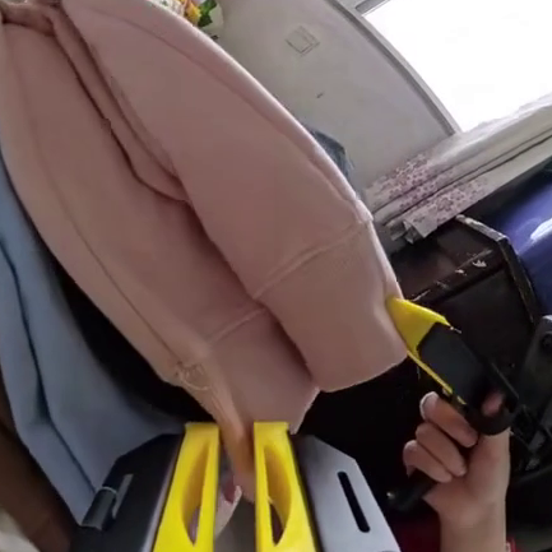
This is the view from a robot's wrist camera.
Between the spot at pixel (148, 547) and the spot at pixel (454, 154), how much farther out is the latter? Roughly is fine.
roughly 0.92 metres
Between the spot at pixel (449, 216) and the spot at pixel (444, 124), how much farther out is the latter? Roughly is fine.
roughly 0.19 metres
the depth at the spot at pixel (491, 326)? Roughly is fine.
roughly 0.62 metres
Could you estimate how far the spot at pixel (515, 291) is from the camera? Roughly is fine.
roughly 0.62 metres
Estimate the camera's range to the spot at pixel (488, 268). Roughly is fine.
roughly 0.62 metres
